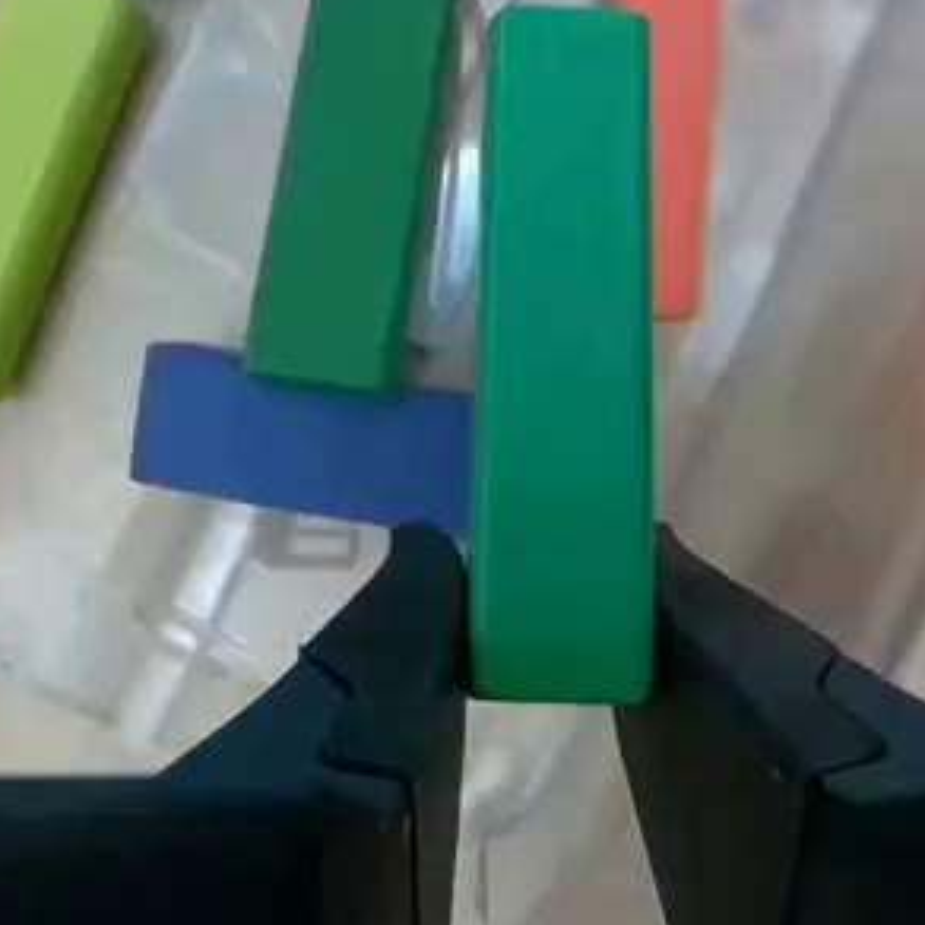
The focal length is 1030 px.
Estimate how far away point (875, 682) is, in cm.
7.1
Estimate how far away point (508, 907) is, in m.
0.194
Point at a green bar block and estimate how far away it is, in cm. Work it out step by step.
Position in the image: (562, 410)
Opposite edges: (559, 698), (575, 11)
Size in pixels = √((575 − 559)² + (698 − 11)²) = 687 px
Physical size ≈ 6.0 cm
Depth = focal length × physical size / size in pixels = 1030 × 6.0 / 687 = 9.0 cm
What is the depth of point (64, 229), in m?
0.183
